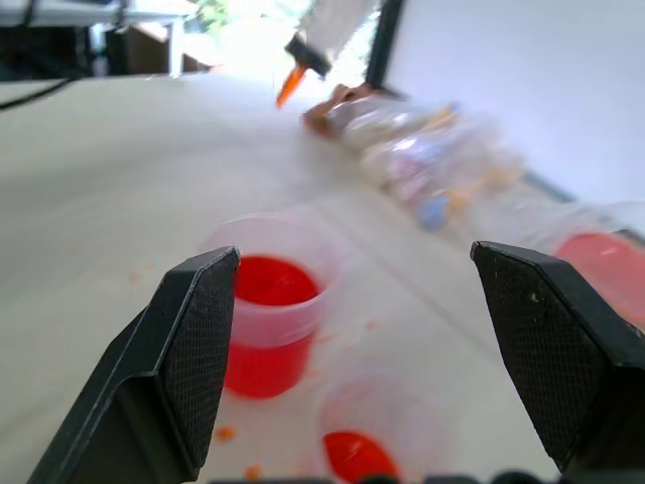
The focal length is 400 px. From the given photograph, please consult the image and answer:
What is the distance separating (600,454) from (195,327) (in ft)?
0.225

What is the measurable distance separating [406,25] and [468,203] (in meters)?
0.516

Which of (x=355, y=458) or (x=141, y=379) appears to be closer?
(x=141, y=379)

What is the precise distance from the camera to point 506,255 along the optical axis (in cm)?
8.6

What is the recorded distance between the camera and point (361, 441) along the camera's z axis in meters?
0.253

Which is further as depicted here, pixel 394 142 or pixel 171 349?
pixel 394 142

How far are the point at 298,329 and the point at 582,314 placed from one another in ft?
0.673

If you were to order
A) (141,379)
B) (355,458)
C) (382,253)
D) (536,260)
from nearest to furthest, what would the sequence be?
(141,379) < (536,260) < (355,458) < (382,253)

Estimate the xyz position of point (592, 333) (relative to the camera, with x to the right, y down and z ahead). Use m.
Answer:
(0.042, 0.014, 0.061)

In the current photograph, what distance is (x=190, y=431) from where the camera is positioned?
6.7 centimetres

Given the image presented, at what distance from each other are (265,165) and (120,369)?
54.1 centimetres

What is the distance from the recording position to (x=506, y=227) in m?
0.473

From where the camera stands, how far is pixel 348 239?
0.476 m

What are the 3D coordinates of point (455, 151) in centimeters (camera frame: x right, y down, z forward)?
(19.4, -12.7, 56.2)

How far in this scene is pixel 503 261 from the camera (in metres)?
0.087

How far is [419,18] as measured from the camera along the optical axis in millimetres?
808

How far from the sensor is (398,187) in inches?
20.86
